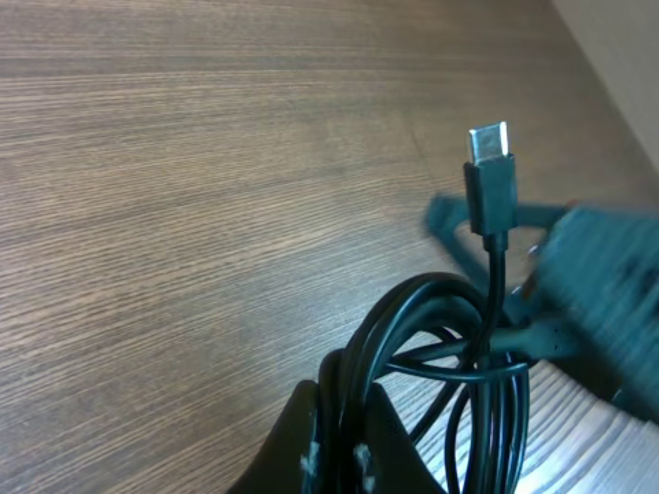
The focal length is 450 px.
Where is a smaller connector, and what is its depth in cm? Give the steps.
Location: (489, 170)
Edge pixels: (486, 126), (494, 235)
Apparent span = sqrt((494 - 486)^2 + (235 - 126)^2) = 109 px
True span: about 2.9 cm
Distance from the camera = focal length * true span / apparent span = 450 * 2.9 / 109 = 12.0 cm
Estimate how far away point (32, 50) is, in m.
0.270
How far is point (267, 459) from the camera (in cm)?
6.2
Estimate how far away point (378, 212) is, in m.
0.361
